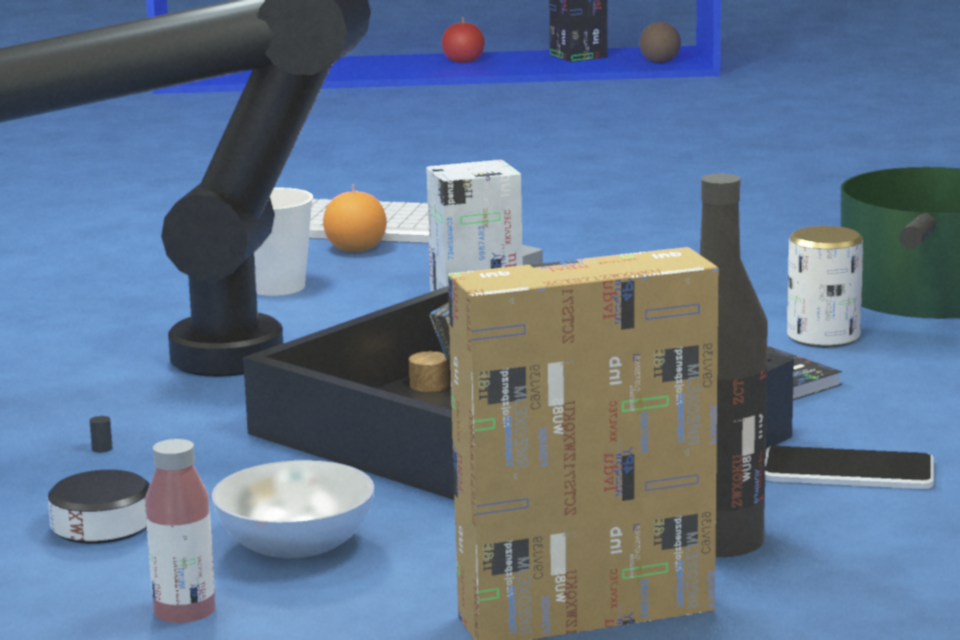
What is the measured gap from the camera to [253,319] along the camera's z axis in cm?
223.6

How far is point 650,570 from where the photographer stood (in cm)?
164.8

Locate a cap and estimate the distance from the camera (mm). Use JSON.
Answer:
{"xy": [101, 434], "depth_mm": 2014}

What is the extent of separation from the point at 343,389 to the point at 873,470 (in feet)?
1.527

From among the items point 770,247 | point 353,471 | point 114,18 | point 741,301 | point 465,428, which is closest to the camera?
point 465,428

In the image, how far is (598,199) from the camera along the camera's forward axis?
2829mm

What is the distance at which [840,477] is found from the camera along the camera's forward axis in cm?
190.2

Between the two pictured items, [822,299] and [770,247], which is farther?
[770,247]

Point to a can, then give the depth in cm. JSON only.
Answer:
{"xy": [98, 506], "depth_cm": 181.2}

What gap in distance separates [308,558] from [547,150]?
1.389 meters

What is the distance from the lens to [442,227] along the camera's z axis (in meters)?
2.315

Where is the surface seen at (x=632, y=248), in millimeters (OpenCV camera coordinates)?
(179, -84, 2613)

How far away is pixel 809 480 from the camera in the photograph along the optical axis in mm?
1907

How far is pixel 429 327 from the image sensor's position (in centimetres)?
220.2

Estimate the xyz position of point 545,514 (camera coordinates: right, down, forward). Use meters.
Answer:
(0.047, 0.141, 1.609)

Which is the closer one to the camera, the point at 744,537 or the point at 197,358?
the point at 744,537

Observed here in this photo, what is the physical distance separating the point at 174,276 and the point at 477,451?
1040mm

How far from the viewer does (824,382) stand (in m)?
2.132

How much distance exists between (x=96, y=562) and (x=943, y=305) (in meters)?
0.984
